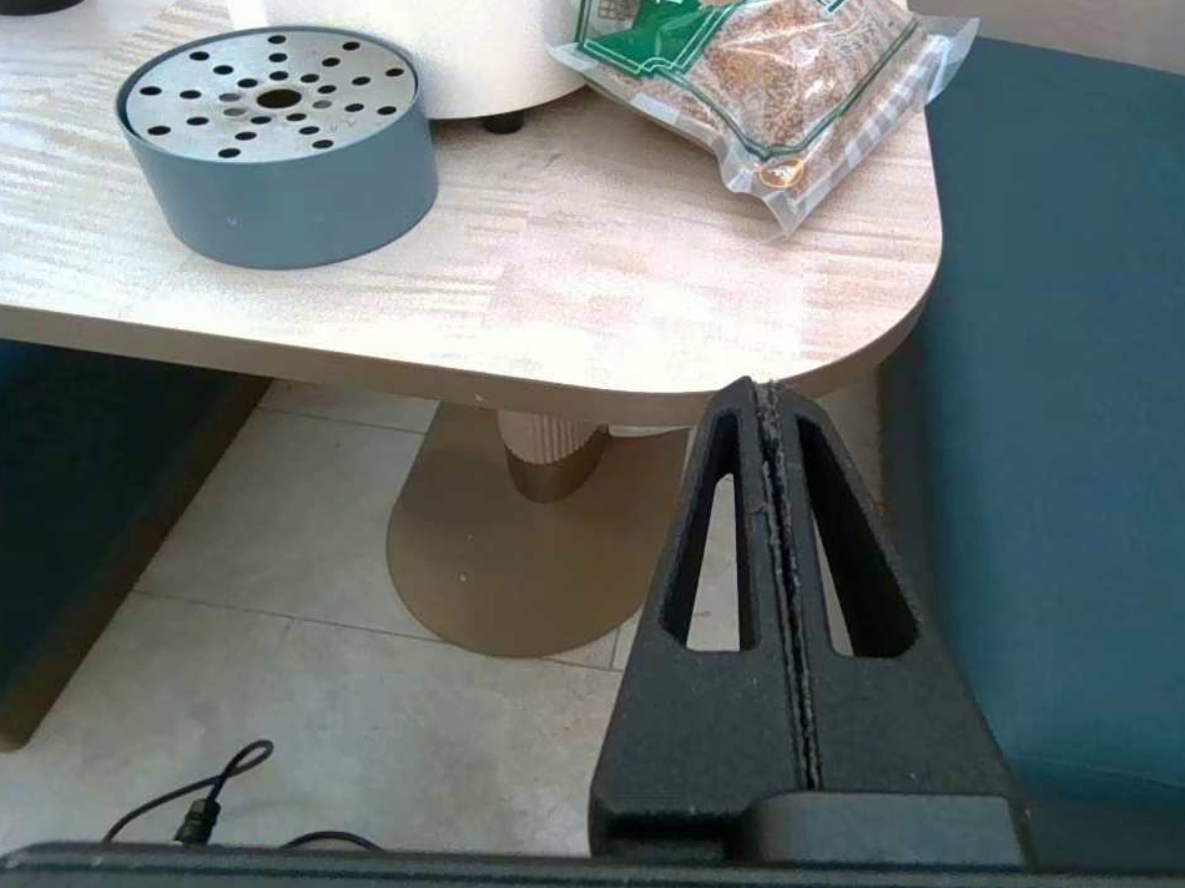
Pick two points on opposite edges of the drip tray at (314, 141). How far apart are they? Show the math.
Physical size ≈ 11.1 cm
Endpoints: (142, 172), (427, 122)
Size in pixels = √((427 - 142)² + (172 - 122)²) = 289 px
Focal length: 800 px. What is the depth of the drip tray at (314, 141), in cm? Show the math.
Distance = focal length × physical size / size in pixels = 800 × 11.1 / 289 = 30.7 cm
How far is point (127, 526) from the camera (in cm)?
93.3
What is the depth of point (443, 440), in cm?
114.5
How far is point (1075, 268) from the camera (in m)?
0.869
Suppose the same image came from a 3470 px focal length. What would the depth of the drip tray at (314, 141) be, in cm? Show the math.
Distance = focal length × physical size / size in pixels = 3470 × 11.1 / 289 = 133.3 cm
